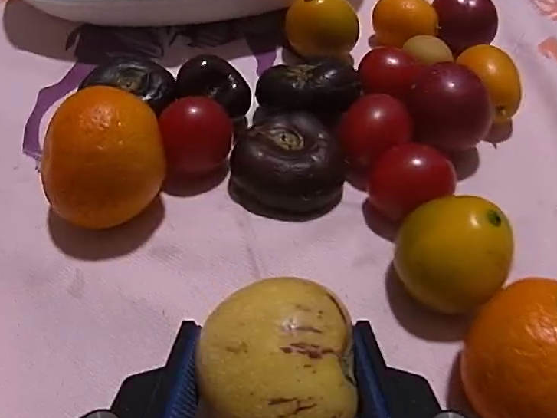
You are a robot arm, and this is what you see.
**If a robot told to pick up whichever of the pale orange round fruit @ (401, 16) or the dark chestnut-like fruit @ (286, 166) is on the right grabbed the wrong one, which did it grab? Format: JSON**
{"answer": "the dark chestnut-like fruit"}

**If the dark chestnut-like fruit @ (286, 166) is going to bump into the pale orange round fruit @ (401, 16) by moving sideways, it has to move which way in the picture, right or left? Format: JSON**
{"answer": "right"}

